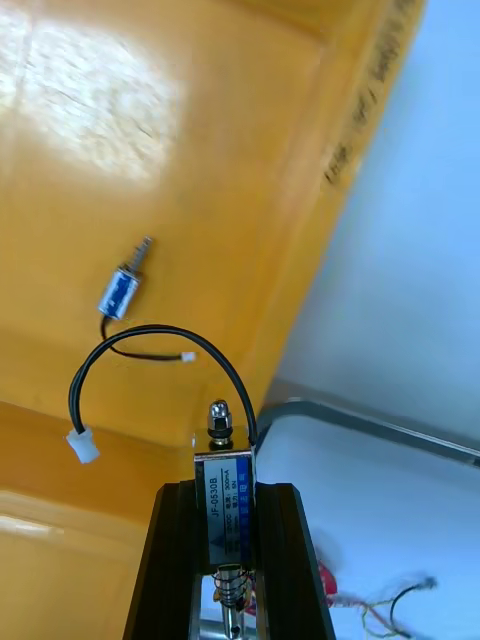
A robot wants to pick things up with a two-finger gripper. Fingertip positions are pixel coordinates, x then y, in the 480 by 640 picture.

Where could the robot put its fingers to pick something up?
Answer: [[102, 260], [157, 288]]

